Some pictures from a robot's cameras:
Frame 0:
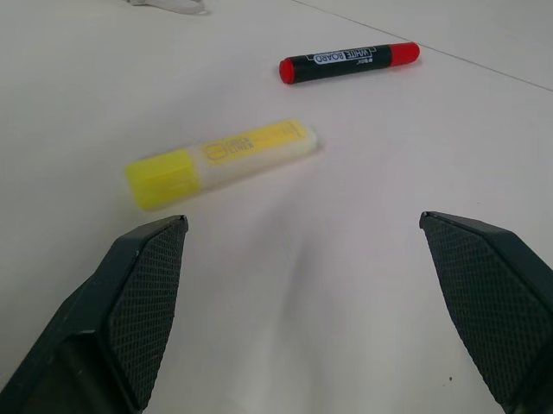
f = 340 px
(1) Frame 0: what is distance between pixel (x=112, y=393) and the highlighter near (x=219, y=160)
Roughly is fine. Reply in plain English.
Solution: It's about 13 centimetres.
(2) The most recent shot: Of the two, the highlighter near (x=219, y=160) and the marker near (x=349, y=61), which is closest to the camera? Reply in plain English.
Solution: That's the highlighter.
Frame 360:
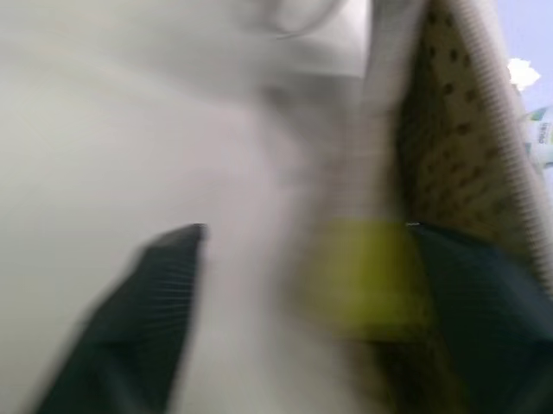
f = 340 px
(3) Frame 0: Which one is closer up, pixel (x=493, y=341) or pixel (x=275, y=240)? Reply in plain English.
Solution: I'd say pixel (x=493, y=341).
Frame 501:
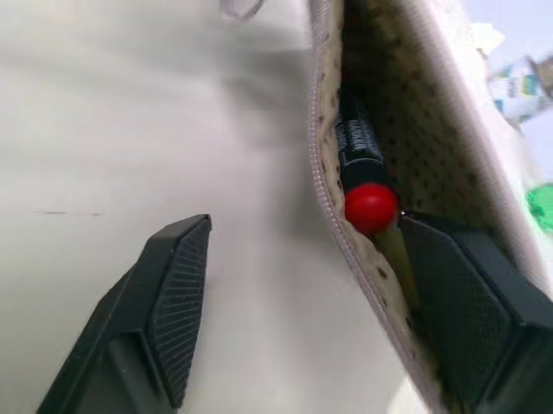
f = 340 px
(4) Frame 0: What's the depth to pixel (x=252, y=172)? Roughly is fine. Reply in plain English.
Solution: About 19 centimetres.
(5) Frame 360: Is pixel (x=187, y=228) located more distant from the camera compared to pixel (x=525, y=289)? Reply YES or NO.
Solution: YES
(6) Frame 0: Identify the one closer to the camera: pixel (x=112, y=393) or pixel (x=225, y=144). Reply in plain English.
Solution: Pixel (x=112, y=393) is nearer.
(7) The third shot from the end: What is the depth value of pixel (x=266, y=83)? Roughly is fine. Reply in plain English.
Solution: Close to 25 centimetres.
